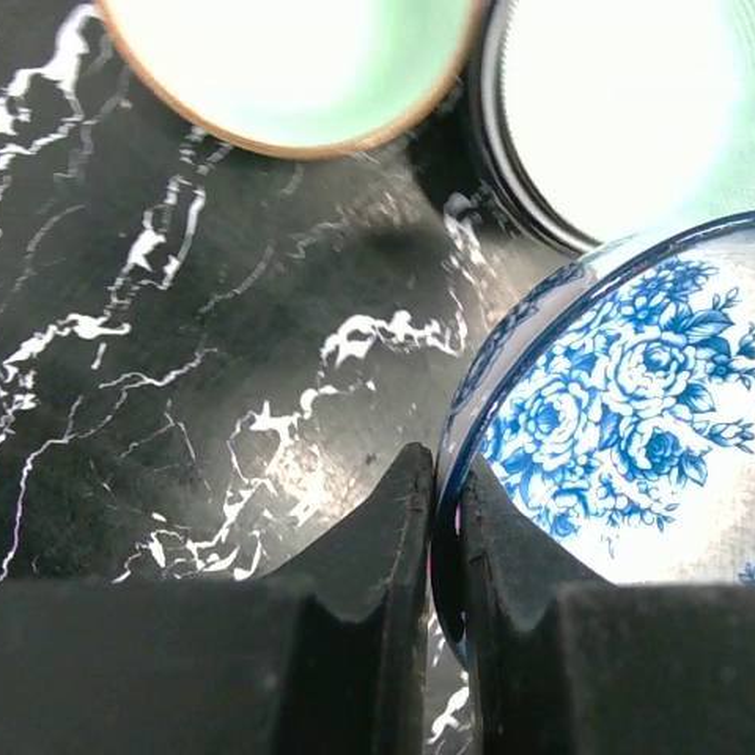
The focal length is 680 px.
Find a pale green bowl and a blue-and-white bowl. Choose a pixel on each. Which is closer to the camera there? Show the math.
Pale green bowl: at (304, 77), depth ≈ 23.2 cm
Blue-and-white bowl: at (697, 408), depth ≈ 17.8 cm
Compare the depths: 17.8 < 23.2
Closer to the camera: blue-and-white bowl
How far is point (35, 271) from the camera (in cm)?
26.4
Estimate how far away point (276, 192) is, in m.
0.28
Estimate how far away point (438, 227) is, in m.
0.30
